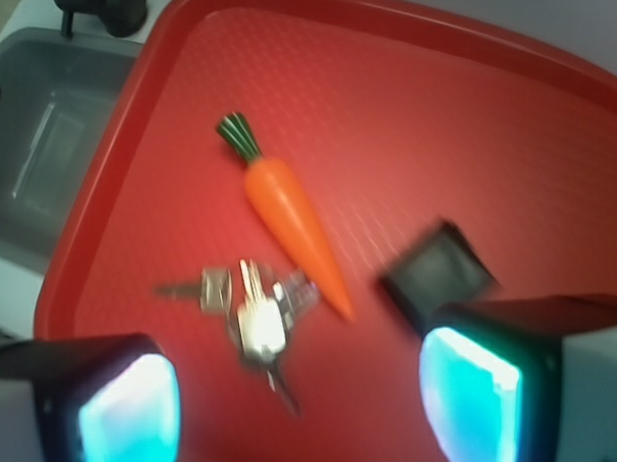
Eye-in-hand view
Report the depth value at the point at 329,204. In mm, please.
=> Roughly 202 mm.
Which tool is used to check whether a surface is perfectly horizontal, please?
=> A spirit level
does the camera sit more than 100 mm from the point at 554,110
Write 1 for yes and 0 for no.
=> 1
How far back from the lens is the point at 527,283? In mm, please.
=> Roughly 191 mm.
Is the carrot at pixel 293,221 nearer than 430 mm to the camera or not? Write 1 for yes and 0 for no.
=> 1
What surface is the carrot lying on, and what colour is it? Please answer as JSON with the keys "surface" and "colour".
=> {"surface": "tray", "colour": "red"}
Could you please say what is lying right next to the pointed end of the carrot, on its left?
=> A bunch of keys
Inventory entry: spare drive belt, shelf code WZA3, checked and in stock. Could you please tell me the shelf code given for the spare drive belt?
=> WZA3
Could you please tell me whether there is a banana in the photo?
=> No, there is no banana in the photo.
